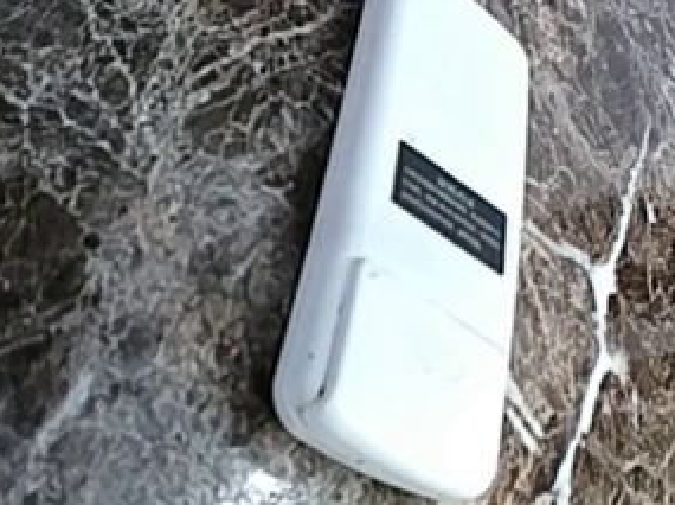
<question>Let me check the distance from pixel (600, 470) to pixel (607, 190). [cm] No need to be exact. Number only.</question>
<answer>10</answer>
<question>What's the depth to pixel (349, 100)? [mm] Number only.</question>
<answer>185</answer>
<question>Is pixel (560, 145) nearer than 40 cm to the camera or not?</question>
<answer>Yep.</answer>
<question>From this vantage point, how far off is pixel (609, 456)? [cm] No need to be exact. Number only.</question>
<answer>23</answer>
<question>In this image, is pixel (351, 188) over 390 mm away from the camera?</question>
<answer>Nope.</answer>
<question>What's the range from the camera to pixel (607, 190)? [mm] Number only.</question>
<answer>276</answer>
